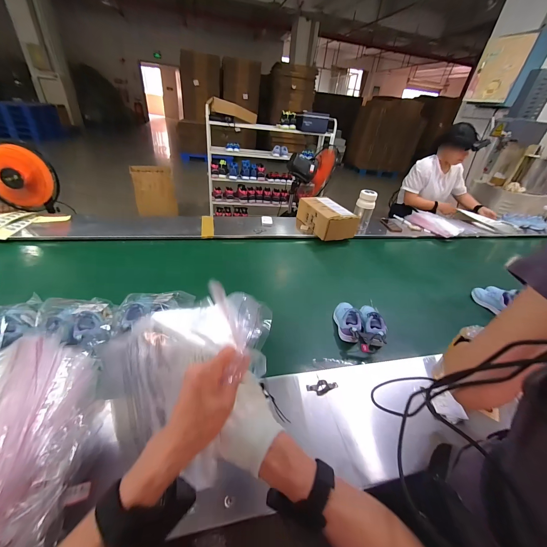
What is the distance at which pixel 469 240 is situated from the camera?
1.490 meters

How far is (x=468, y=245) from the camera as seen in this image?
151.2 cm

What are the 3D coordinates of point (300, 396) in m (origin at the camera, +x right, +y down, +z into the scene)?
(0.063, 0.284, 0.571)

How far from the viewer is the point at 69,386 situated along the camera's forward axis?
0.367m

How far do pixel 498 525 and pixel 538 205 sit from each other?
2054mm

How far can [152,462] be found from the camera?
0.822ft

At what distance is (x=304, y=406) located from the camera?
552 millimetres

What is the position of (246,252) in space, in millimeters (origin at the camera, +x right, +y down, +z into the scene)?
(-137, -105, 1242)

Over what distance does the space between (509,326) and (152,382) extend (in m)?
0.475

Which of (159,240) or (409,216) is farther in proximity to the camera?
(409,216)

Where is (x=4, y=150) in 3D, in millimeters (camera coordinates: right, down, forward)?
(-1184, -542, 1091)

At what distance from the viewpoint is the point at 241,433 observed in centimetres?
31.7

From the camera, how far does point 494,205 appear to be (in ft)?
6.206

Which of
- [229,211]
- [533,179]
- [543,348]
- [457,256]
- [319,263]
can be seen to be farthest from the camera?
[229,211]

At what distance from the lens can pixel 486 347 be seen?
0.303 meters

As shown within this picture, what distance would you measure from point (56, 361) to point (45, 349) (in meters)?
0.031

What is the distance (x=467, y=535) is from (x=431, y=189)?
6.043 feet

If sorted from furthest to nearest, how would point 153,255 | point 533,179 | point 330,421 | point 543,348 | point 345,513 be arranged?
point 533,179 → point 153,255 → point 330,421 → point 345,513 → point 543,348

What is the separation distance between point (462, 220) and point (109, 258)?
2050 millimetres

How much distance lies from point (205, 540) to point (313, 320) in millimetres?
883

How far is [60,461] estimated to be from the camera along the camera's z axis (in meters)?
0.326

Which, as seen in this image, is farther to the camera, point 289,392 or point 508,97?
point 508,97

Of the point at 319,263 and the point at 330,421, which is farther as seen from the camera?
the point at 319,263
